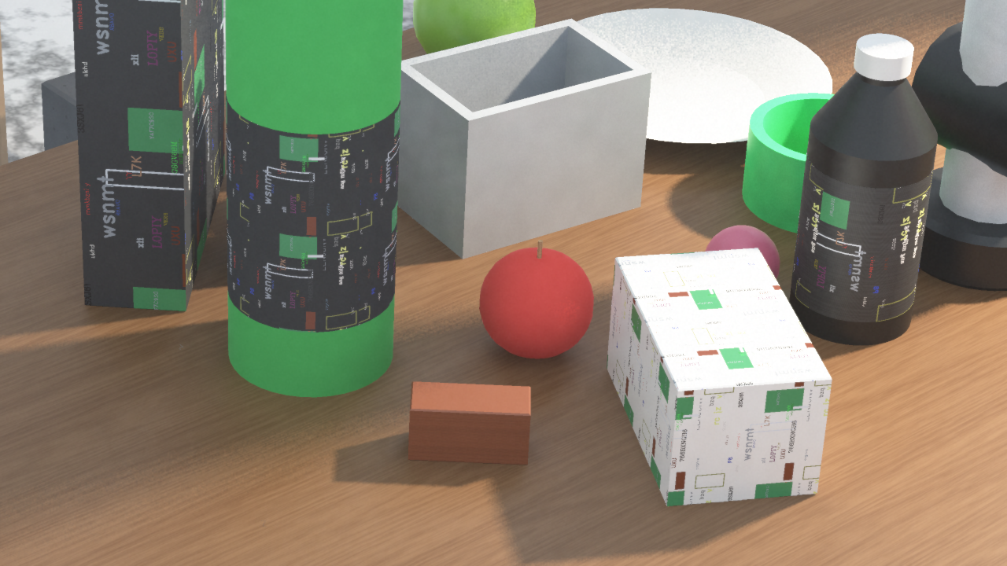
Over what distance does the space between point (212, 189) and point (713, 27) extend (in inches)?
15.53

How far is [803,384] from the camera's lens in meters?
1.298

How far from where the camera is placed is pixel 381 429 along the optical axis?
1367mm

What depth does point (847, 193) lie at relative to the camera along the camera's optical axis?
1.413 metres

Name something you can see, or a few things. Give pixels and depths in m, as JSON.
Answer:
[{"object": "bottle", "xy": [864, 202], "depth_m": 1.412}, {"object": "box", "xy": [717, 376], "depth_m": 1.296}]

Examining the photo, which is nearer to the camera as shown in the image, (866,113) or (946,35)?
(866,113)

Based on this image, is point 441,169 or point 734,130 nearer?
point 441,169

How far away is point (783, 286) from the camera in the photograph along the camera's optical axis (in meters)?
1.509

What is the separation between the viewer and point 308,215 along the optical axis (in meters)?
1.334

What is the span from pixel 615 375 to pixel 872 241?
0.156 metres

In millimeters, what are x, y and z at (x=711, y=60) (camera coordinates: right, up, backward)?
(136, 145, -1742)

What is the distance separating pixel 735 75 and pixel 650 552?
518 millimetres

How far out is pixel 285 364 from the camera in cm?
138.1

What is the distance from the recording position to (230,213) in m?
1.365

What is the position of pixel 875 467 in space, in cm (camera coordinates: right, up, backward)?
(18.9, -9.4, -135.9)

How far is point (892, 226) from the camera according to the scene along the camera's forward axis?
1.421 meters

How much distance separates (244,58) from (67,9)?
251.8cm

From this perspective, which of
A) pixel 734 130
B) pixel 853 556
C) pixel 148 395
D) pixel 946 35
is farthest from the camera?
pixel 734 130
